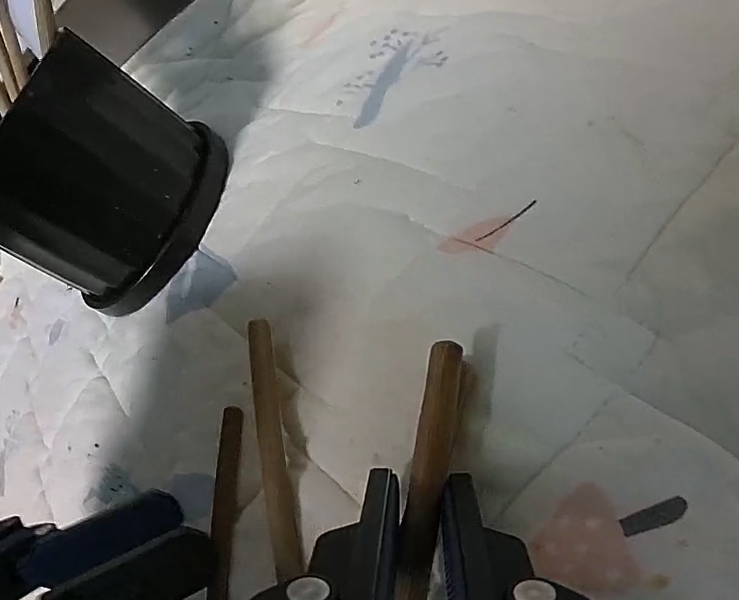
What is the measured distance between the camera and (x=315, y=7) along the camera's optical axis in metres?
0.269

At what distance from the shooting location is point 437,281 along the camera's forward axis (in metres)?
0.155

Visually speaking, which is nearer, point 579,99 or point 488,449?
point 488,449

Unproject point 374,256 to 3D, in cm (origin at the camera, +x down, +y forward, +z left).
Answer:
(-1.4, 17.3, -0.1)

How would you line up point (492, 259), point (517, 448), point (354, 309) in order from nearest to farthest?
point (517, 448), point (492, 259), point (354, 309)

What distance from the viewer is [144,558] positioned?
123mm

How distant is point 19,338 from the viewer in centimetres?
35.5

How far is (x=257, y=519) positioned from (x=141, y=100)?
0.189 m

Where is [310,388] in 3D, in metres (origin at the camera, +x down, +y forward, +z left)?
(0.027, 0.166, 0.018)

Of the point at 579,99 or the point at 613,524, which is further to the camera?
the point at 579,99

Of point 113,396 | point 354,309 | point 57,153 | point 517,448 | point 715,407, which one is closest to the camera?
point 715,407

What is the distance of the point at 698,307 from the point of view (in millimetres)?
108

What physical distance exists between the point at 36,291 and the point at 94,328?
0.472 ft

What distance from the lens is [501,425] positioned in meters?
0.125

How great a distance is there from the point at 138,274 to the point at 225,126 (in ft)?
0.313

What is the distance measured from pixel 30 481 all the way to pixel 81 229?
163 mm

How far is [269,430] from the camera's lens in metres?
0.160

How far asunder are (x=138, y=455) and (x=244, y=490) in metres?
0.071

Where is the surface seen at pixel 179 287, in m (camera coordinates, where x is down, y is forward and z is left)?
(-0.007, 0.236, 0.086)

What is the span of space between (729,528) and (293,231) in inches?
6.77

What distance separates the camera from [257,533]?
0.502ft

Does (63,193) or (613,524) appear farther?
(63,193)

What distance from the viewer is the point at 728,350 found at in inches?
3.93
